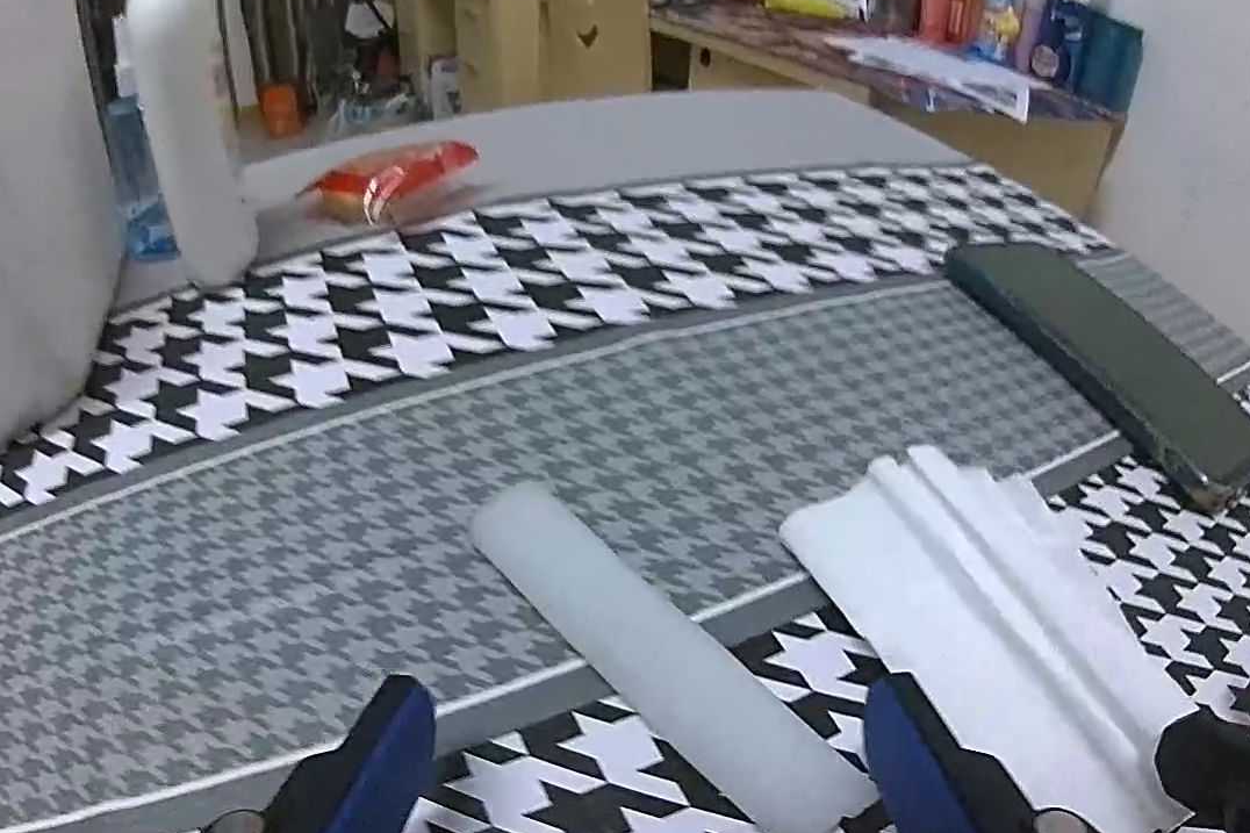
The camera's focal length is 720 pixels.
Prompt: Sweeping across the image from its left edge, which of the red snack packet @ (366, 189) or the white foam cylinder @ (728, 725) would the gripper draw level with first?
Response: the red snack packet

Prompt: After a 180-degree roll of the camera about its lens axis, is the white foam cylinder @ (728, 725) pictured to the left or right of the red snack packet @ (366, 189)?
Response: left

Prompt: By the rule that equal-sized things look smaller with distance, which of two equal-sized objects at these positions would seem largest, the red snack packet @ (366, 189) or the white foam cylinder @ (728, 725)?
Response: the white foam cylinder

Prompt: Would the camera flash's light be stronger by the time it reached the red snack packet @ (366, 189) than at the white foam cylinder @ (728, 725)?
Response: no

